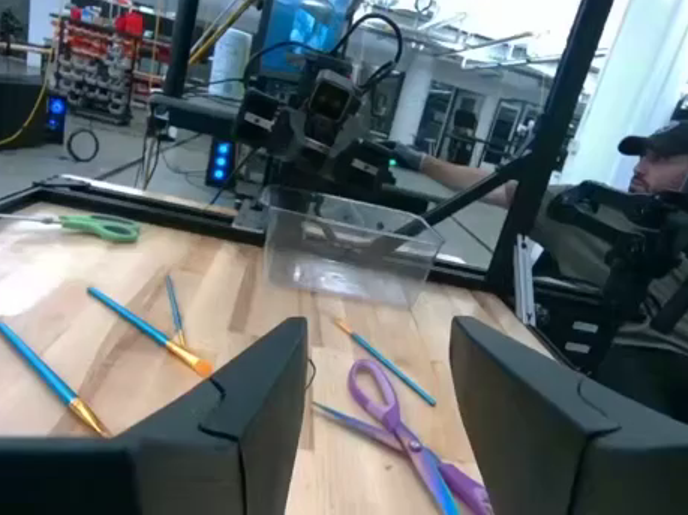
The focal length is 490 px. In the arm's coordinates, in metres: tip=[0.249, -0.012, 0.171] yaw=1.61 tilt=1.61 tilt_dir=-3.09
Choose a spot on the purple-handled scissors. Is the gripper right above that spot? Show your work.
Purple-handled scissors: pixel (442, 476)
Where the gripper would land: below the picture
Error right in the picture: about 0.115 m
Error up in the picture: about 0.192 m
Picture right, in the arm's axes = (cos(yaw), sin(yaw)) = (cos(1.61), sin(1.61)) = (-0.039, 0.999)
Picture up, in the arm's axes = (-sin(yaw), cos(yaw)) = (-0.999, -0.039)
Move = error right * picture right + error up * picture up = 0.115 * (-0.039, 0.999) + 0.192 * (-0.999, -0.039) = (-0.196, 0.107) m
Target = tip + move = (0.249, -0.012) + (-0.196, 0.107) = (0.053, 0.095) m
Distance to move = sqrt((-0.196)^2 + 0.107^2) = 0.223 m
Lined up (within 0.02 m)? 0.223 >= 0.02, so no
